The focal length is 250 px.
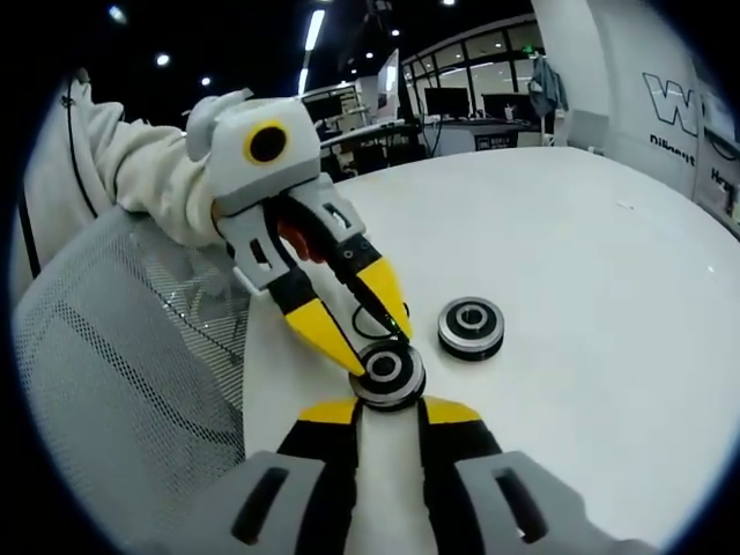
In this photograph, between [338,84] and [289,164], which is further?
[338,84]

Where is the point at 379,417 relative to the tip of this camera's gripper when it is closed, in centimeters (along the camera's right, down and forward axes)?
(-0.6, 1.3, -0.2)

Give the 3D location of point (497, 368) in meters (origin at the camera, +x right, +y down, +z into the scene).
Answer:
(0.070, 0.051, 0.130)

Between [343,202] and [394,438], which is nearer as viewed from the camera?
[394,438]

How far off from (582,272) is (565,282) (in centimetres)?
2.9

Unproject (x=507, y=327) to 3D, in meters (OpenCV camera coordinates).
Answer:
(0.085, 0.030, 0.151)

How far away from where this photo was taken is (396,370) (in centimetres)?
12.3

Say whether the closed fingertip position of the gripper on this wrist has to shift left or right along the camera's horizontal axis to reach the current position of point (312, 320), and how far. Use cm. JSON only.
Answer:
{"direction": "left", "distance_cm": 4.0}

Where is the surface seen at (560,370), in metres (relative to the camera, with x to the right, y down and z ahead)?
(0.109, 0.053, 0.115)

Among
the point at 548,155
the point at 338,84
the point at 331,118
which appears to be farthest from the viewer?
the point at 338,84

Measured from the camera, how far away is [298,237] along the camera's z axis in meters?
0.178

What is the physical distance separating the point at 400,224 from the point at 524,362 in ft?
0.738

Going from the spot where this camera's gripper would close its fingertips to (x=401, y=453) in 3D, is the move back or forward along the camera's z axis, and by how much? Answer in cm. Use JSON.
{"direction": "back", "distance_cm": 2.1}

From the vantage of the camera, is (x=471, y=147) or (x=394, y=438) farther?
(x=471, y=147)

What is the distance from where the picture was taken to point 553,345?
13.0 centimetres

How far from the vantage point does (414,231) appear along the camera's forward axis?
0.924 feet

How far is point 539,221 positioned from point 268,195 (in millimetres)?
290

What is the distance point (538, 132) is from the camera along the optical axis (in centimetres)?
166.0

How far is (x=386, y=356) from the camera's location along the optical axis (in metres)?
0.131

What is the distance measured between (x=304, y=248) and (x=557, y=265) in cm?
22.5

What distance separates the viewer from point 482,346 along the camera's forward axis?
0.421 ft

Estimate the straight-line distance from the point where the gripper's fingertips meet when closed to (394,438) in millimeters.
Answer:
25

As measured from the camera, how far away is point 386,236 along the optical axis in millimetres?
286

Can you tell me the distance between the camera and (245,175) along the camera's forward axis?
11.2 cm

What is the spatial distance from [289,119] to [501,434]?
0.679 feet

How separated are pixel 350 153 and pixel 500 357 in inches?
157.02

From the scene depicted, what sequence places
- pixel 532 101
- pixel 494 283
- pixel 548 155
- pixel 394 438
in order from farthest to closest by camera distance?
pixel 532 101
pixel 548 155
pixel 494 283
pixel 394 438
